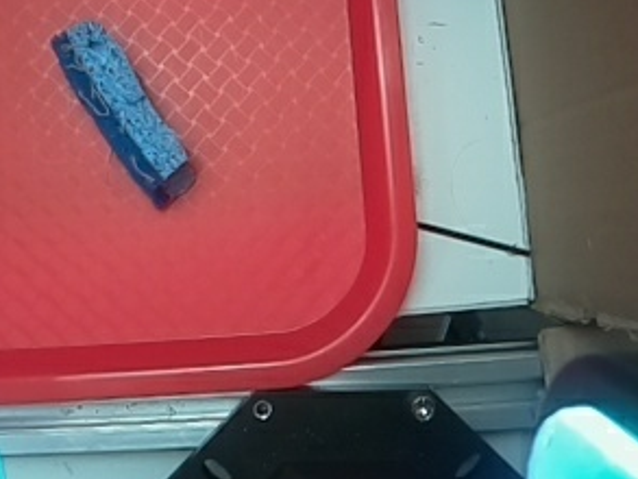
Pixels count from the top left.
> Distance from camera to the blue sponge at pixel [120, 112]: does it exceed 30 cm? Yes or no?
no
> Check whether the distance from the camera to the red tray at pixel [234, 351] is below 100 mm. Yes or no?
no
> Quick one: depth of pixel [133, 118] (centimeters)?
It's about 25.9 cm away.
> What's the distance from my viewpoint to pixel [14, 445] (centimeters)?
27.7 cm, roughly.
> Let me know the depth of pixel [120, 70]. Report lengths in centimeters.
Roughly 26.0 cm from the viewpoint.
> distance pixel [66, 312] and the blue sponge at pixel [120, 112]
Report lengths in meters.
Close to 0.082 m.
